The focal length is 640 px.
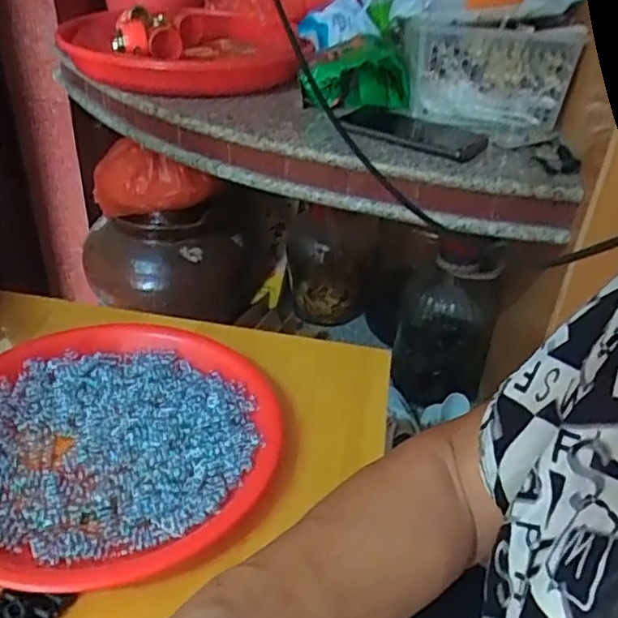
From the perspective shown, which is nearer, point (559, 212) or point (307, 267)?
point (559, 212)

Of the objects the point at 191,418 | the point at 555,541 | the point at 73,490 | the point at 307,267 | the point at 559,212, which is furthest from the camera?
the point at 307,267

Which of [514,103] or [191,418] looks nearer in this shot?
[191,418]

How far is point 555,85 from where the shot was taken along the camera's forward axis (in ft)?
2.510

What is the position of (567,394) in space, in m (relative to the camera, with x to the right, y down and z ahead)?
(0.122, 0.040, 0.302)

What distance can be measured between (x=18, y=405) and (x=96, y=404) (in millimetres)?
55

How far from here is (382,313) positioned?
1381 mm

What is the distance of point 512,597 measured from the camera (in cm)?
28.5

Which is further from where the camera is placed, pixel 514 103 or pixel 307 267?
pixel 307 267

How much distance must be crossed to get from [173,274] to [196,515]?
77.0 cm

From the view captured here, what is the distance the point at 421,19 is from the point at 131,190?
527 millimetres

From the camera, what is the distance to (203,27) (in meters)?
1.043

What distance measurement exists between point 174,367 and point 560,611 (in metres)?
0.329

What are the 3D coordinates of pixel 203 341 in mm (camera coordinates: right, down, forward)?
(-86, 27, 517)

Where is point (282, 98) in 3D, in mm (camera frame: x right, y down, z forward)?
(-37, -294, 892)

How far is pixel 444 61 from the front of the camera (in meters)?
0.759

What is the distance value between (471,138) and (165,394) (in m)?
0.528

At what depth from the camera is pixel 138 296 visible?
3.624ft

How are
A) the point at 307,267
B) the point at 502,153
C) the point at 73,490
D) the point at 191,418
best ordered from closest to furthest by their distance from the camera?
the point at 73,490
the point at 191,418
the point at 502,153
the point at 307,267

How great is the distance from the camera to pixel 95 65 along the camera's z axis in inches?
32.27

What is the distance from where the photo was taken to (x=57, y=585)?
0.331 metres

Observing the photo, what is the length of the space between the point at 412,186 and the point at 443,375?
0.523 m

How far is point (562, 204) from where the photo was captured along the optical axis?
2.165ft
